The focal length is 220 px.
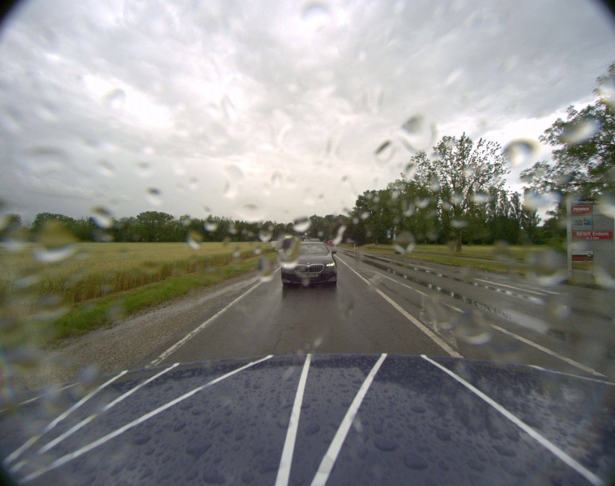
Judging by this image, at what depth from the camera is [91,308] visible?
633 centimetres

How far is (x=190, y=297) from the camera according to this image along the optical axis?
7.00 m

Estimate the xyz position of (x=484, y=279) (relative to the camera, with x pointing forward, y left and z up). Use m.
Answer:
(9.63, -7.78, -1.61)

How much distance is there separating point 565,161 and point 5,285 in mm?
27125

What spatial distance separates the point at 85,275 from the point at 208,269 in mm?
6909

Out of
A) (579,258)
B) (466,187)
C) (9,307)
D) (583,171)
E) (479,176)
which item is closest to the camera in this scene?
(9,307)

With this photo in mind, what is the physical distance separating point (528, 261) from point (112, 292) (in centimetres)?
2630

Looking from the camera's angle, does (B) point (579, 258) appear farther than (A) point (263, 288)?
Yes

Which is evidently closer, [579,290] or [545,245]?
[579,290]

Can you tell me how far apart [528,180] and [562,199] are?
2.89 metres

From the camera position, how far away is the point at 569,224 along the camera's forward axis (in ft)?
29.5

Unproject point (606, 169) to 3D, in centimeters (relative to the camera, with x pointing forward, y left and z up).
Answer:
(1184, -1628, 402)

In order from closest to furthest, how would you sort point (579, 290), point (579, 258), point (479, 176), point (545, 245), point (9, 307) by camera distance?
point (9, 307), point (579, 290), point (579, 258), point (545, 245), point (479, 176)

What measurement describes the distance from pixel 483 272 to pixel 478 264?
3534mm

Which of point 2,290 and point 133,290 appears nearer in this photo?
point 2,290

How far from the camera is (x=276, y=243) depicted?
39920mm

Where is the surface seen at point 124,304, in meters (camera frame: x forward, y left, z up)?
(6.65, 5.42, -1.83)

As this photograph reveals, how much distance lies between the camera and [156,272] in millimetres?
10202

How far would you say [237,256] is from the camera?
828 inches

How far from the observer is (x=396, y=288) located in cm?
738

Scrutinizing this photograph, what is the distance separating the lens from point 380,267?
13.5m

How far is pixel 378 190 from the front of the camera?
52147 millimetres

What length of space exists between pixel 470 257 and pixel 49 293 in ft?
93.2
